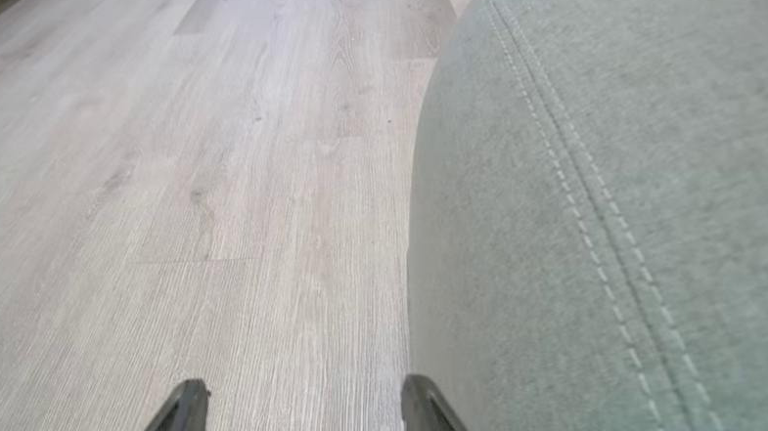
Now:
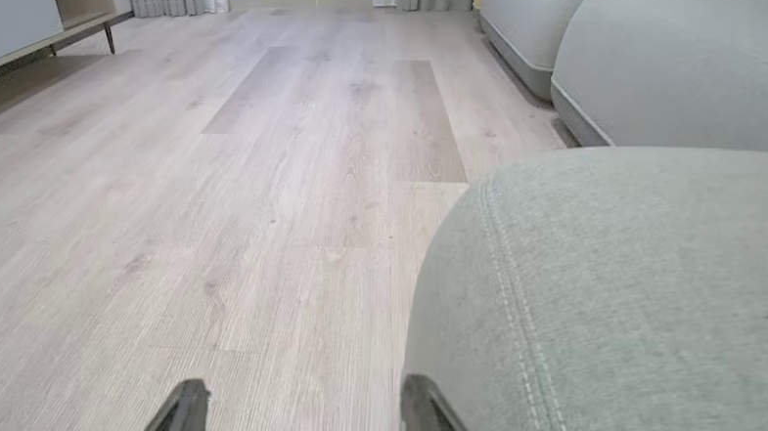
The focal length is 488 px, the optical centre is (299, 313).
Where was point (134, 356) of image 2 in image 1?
[123, 274]
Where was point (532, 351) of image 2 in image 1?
[561, 137]
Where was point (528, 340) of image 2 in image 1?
[555, 127]
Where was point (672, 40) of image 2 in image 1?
out of view
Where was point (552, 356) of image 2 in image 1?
[589, 136]
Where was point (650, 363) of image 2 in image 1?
[731, 115]
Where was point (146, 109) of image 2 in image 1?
[111, 19]
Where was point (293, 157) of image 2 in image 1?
[275, 49]
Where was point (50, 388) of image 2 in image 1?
[39, 316]
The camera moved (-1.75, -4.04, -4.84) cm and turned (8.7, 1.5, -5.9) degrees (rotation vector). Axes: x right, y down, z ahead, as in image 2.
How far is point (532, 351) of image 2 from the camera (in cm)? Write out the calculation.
Match in image 1: (561, 137)
Lens distortion: small
With the camera's turn undone = (561, 137) rotated by (-8.7, -1.5, 5.9) degrees = (548, 244)
Disparity in y = 244 − 351 = -107 px
Pixels from centre = 244 − 313 = -69 px
Depth = (focal length × move down − pixels from centre × move ahead) ÷ disparity = (488 × (-4.04) − (-69) × (-4.84)) ÷ (-107) = (-1971.52 − 333.96) ÷ (-107) = -2305.48 ÷ (-107) = 21.5 cm
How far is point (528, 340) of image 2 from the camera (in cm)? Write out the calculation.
Match in image 1: (555, 127)
Lens distortion: small
With the camera's turn undone = (555, 127) rotated by (-8.7, -1.5, 5.9) degrees = (542, 234)
Disparity in y = 234 − 340 = -106 px
Pixels from centre = 234 − 313 = -79 px
Depth = (focal length × move down − pixels from centre × move ahead) ÷ disparity = (488 × (-4.04) − (-79) × (-4.84)) ÷ (-106) = (-1971.52 − 382.36) ÷ (-106) = -2353.88 ÷ (-106) = 22.2 cm
